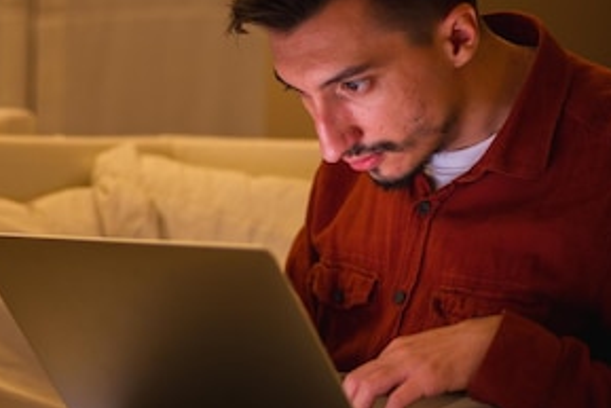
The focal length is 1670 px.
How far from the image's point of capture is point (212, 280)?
1.27 metres

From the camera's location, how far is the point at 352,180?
1.81 m

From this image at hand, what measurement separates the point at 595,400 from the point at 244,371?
28 centimetres

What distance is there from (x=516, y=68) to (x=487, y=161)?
0.12 metres

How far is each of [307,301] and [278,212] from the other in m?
0.56

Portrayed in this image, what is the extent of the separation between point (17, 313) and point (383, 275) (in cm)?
38

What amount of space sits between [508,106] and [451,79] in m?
0.07

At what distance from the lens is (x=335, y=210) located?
1.81 m

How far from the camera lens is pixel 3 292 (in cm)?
148

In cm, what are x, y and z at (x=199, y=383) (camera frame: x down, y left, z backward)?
(15, 9, -139)

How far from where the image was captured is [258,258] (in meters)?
1.21

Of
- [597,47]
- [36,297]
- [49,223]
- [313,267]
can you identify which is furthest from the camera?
[597,47]

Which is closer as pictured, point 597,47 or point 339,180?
point 339,180

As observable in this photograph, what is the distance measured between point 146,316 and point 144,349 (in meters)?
0.05

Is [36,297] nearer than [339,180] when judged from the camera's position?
Yes

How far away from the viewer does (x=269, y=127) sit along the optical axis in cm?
314

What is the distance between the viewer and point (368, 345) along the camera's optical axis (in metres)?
1.64

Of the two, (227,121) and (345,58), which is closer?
(345,58)

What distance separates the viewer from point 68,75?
378cm

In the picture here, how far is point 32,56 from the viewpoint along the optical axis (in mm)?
3847

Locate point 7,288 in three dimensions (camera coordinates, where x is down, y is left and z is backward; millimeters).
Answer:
(75, 264, -1466)

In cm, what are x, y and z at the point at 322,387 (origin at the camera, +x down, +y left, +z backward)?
(14, -1, -125)

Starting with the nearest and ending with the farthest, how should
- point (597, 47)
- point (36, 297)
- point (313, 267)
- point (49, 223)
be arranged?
point (36, 297)
point (313, 267)
point (49, 223)
point (597, 47)
